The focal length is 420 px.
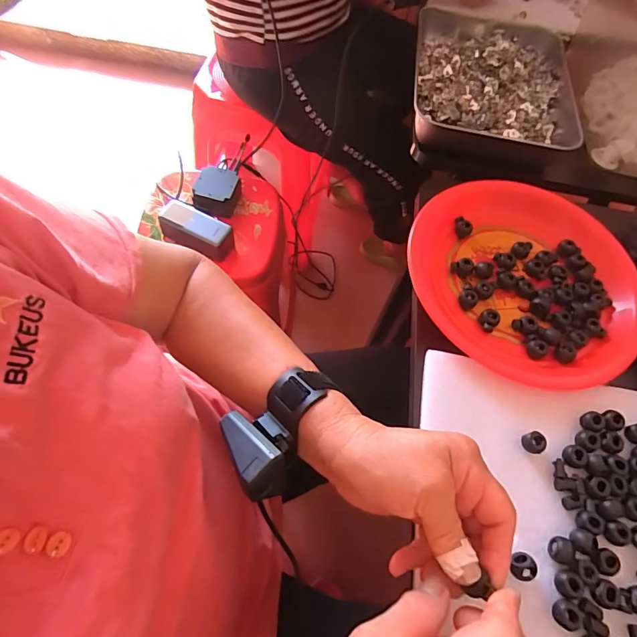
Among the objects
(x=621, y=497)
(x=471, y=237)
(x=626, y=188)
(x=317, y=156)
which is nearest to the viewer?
(x=621, y=497)

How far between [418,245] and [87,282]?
0.963ft

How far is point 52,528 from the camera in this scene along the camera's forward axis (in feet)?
0.71

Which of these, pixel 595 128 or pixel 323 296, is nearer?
pixel 595 128

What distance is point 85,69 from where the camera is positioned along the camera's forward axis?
62.08 inches

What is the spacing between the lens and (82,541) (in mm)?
222

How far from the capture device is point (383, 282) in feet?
4.14

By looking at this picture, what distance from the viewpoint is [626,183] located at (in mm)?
498

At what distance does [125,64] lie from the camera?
62.24 inches

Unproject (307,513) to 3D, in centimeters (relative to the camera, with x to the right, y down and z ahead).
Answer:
(-2.1, 37.6, 81.0)

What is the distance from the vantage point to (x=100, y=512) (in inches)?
9.06

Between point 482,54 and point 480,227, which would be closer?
point 480,227

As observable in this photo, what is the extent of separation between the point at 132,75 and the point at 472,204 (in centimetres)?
163.6

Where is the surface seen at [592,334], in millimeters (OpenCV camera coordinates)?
(258, 15, 395)

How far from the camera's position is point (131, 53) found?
157.7 centimetres

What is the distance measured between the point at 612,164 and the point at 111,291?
21.99 inches

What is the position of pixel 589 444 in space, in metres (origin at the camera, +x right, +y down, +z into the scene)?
(0.216, 0.101, 0.335)

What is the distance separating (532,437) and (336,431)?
0.17 m

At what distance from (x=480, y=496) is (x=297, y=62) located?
0.79 meters

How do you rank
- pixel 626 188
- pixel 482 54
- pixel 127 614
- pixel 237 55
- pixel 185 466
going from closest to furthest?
pixel 127 614
pixel 185 466
pixel 626 188
pixel 482 54
pixel 237 55

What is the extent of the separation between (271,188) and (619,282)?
641 mm

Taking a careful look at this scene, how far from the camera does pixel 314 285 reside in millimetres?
1253

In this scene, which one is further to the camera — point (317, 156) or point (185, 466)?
point (317, 156)
